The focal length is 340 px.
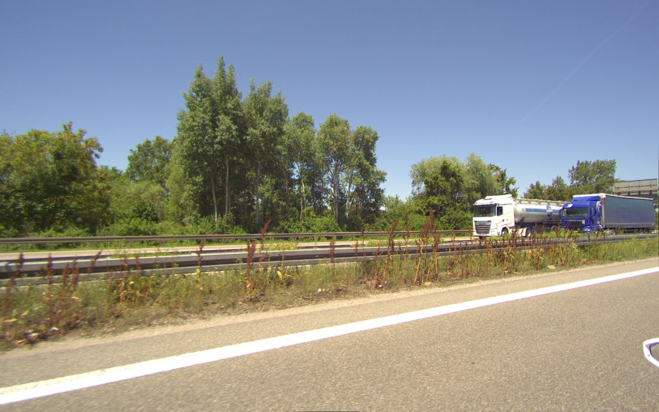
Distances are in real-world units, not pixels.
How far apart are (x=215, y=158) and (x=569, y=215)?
34233 millimetres

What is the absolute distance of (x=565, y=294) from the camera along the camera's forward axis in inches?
249

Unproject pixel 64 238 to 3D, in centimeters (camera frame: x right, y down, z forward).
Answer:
(-1606, 172, 2024)

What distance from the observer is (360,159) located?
113 feet

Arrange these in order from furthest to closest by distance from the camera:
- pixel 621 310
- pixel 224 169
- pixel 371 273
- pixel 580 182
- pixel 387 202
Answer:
pixel 580 182 → pixel 387 202 → pixel 224 169 → pixel 371 273 → pixel 621 310

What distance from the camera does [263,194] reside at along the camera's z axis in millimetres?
38527

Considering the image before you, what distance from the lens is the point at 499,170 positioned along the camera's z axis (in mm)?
49418

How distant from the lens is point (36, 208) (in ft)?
75.3

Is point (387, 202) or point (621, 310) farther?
point (387, 202)

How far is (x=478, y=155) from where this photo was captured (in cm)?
4481

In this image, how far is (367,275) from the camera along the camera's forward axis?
7.44 metres

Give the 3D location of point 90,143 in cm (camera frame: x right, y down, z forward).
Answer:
(-1761, -456, 2466)

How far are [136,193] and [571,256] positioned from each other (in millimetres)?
54038

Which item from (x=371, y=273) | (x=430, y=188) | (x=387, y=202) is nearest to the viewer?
(x=371, y=273)

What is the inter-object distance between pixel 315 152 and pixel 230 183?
13.7m

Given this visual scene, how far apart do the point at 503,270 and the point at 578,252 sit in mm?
5343

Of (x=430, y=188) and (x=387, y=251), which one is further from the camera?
(x=430, y=188)

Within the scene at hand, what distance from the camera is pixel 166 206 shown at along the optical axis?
157ft

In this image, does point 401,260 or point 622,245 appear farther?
point 622,245

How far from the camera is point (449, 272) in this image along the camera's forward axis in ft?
28.6

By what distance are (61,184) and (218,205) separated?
10632mm

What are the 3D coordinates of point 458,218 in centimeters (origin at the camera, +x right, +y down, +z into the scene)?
(1594, 123, 4264)

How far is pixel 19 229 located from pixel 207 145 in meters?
13.0
